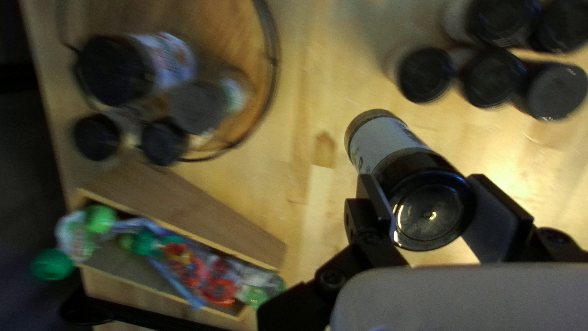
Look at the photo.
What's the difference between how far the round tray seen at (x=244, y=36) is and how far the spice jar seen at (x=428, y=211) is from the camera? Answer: around 20.3 centimetres
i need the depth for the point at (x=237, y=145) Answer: around 42.6 centimetres
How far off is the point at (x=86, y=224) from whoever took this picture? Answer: around 36.2 centimetres
